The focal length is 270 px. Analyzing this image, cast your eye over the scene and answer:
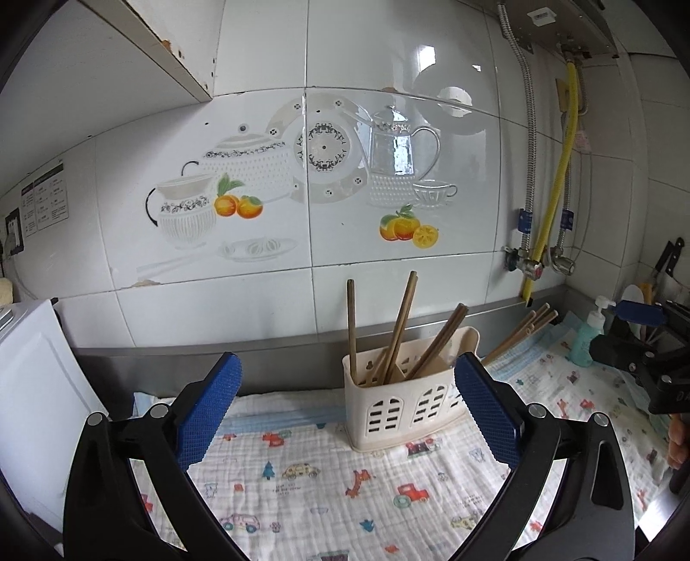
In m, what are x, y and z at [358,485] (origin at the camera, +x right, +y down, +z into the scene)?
(0.013, 0.264, 0.265)

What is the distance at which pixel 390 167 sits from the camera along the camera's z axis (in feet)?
1.129

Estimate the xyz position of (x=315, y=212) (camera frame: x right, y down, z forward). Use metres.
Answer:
(-0.044, -0.088, 0.344)

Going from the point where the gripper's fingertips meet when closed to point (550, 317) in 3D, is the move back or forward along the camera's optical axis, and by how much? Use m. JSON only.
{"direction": "forward", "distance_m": 0.098}

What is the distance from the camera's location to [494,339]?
1.606ft

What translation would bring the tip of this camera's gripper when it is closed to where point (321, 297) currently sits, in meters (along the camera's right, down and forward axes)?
(-0.039, -0.007, 0.261)

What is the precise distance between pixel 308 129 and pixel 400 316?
0.264m

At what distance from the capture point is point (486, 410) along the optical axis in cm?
7.8

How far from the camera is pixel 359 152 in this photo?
1.074 ft

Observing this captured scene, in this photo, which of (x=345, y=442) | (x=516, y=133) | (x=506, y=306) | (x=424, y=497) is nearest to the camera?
(x=424, y=497)

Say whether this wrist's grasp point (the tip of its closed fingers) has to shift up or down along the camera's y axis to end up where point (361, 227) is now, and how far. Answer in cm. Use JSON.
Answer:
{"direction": "up", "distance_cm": 10.7}

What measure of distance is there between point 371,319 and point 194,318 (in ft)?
0.924

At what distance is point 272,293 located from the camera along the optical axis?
0.370 metres

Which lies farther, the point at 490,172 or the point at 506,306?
the point at 506,306

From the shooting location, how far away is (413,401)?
28.7 centimetres

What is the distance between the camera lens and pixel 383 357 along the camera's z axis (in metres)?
0.325

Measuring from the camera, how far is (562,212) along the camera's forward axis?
413mm

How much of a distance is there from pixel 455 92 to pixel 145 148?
18.22 inches

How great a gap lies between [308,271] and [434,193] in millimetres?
222

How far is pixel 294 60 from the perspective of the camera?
25.8 centimetres

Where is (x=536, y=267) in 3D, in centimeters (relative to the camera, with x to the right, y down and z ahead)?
(33.7, -2.0, 38.8)

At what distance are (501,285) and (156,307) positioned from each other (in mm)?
626

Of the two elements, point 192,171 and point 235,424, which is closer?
point 192,171

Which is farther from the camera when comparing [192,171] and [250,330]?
[250,330]

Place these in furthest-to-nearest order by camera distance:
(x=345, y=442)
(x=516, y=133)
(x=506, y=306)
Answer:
(x=506, y=306) → (x=516, y=133) → (x=345, y=442)

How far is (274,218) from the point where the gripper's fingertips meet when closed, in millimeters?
252

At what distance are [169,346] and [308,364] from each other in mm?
237
